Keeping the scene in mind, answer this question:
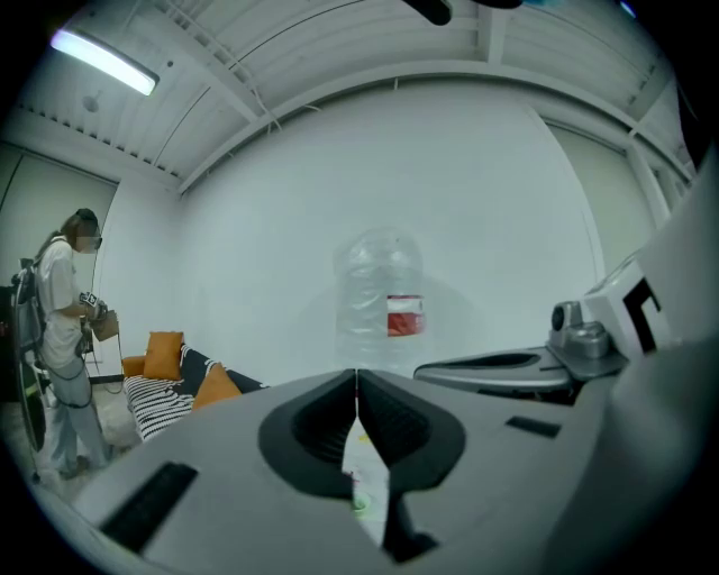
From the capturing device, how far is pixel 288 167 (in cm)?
99.5

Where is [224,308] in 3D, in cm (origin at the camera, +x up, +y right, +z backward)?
(-14.3, -98.5, -103.5)

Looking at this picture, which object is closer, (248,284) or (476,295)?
(476,295)

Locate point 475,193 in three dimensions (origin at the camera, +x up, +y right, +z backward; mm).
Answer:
(426, 516, -618)

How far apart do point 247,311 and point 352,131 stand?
1.329 metres

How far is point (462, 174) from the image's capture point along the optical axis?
2.107 feet

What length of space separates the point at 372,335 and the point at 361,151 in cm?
100.2

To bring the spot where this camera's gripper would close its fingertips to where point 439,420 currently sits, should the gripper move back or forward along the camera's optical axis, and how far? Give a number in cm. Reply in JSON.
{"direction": "back", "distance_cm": 5.9}

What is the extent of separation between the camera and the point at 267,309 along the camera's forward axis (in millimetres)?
890

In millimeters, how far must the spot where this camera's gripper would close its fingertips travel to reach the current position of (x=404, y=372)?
351

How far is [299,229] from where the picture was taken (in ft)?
2.890

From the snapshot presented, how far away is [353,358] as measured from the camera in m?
0.417

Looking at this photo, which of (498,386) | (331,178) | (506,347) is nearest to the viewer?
(498,386)

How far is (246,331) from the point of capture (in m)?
0.933

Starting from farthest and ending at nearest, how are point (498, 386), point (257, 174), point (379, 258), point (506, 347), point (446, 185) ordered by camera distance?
point (257, 174), point (446, 185), point (506, 347), point (379, 258), point (498, 386)

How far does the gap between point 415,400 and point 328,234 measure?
2.749ft

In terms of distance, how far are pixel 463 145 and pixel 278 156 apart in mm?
1287

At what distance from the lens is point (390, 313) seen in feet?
1.285

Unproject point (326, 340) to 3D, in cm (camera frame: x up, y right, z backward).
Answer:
(-24.1, -15.7, -75.6)

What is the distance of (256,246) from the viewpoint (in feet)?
3.219

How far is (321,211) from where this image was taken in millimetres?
848

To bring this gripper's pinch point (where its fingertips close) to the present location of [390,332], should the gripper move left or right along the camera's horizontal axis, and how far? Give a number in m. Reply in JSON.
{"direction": "right", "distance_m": 0.063}

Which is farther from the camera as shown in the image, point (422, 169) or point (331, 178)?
point (331, 178)

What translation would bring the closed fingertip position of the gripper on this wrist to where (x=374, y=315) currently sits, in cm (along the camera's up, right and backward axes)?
(-1.0, 2.6, -28.9)

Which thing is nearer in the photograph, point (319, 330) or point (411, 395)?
point (411, 395)

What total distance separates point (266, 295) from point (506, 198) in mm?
1315

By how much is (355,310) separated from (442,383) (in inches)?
12.93
